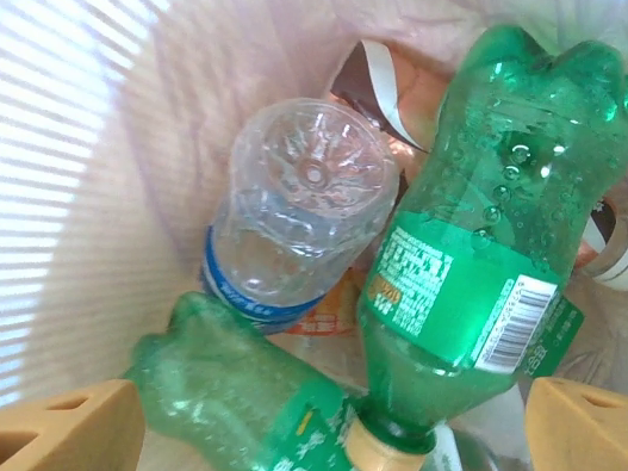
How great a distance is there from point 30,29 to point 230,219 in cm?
8.0

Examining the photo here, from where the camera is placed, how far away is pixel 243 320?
0.685ft

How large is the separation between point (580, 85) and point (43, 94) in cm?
15.1

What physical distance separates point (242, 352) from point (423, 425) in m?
0.078

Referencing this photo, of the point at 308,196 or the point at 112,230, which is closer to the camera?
the point at 308,196

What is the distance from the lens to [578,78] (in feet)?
0.430

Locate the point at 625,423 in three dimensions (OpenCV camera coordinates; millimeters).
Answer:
(48, 29, 70)

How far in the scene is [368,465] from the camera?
0.549 feet

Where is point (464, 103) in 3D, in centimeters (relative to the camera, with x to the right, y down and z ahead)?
(4.8, -4.2, 14.7)

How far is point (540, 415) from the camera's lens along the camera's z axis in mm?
88

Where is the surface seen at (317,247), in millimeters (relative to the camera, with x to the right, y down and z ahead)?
(1, 4, 156)

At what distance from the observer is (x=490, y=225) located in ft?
0.444

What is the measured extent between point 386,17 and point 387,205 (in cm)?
7.2

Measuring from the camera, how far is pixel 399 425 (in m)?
0.162

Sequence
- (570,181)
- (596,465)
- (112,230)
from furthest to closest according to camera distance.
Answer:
(112,230) → (570,181) → (596,465)

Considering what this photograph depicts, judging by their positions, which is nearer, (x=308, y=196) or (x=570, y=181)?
(x=570, y=181)

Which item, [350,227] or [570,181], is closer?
[570,181]

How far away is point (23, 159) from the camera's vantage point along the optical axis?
134mm

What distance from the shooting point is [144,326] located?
220mm

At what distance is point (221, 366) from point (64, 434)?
12.1 centimetres

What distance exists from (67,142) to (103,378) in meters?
0.100

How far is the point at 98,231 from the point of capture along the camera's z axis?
17.2 centimetres

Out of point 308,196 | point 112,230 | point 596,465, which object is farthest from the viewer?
point 112,230
